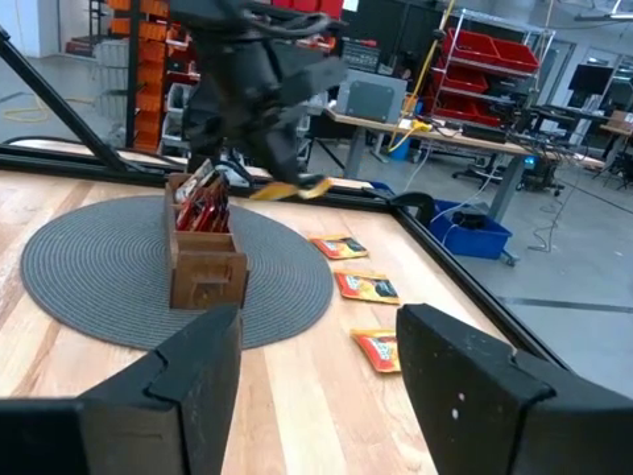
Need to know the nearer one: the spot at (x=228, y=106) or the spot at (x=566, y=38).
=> the spot at (x=228, y=106)
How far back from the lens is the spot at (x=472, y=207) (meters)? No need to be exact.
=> approximately 2.8 metres
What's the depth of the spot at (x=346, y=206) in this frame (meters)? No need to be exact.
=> approximately 0.8 metres
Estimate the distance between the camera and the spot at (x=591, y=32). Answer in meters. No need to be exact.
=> approximately 4.4 metres
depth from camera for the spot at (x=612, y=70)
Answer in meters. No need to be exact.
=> approximately 4.2 metres
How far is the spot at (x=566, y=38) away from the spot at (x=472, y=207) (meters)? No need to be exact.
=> approximately 2.9 metres
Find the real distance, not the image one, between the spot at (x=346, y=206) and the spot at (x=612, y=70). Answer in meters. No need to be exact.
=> approximately 4.6 metres
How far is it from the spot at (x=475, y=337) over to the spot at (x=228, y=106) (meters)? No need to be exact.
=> approximately 0.3 metres
